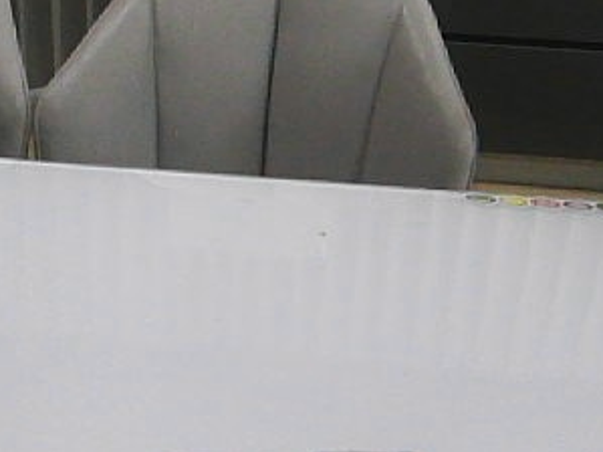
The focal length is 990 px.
I need the actual distance from the surface at (7, 269) to the surface at (176, 432), not the on-screen one. (Unit: mm) No need to be exact. Straight line: 231 millimeters.
What is the depth separation between the surface at (337, 396) and the surface at (7, 269), the farther of the two (mm)? No need to be exact. Looks like 125 millimeters.
quick q: the surface at (410, 212) farther from cam than the surface at (176, 432)? Return a boolean. true
For the surface at (495, 398) and the surface at (51, 253), which is farther from the camera? The farther one is the surface at (51, 253).
How far does the camera sit from the surface at (402, 297) (mm)? No need to be exact. Depth: 668 millimeters.
